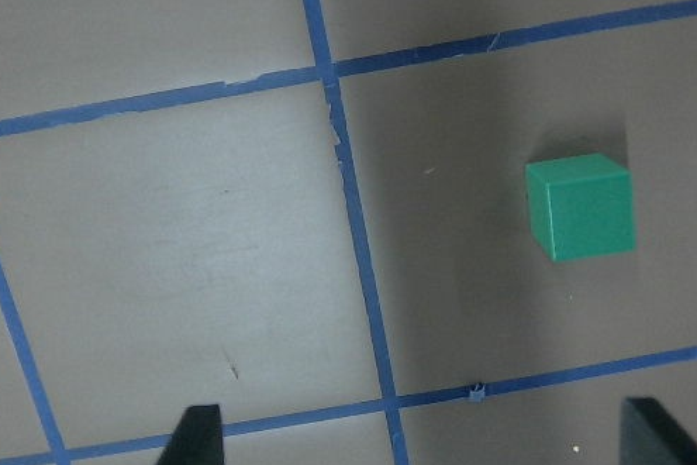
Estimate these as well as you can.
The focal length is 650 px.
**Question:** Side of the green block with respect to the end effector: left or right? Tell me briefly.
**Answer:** It's right for the green block.

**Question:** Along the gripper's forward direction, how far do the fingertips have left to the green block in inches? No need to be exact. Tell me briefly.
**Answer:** Estimated 8 in.

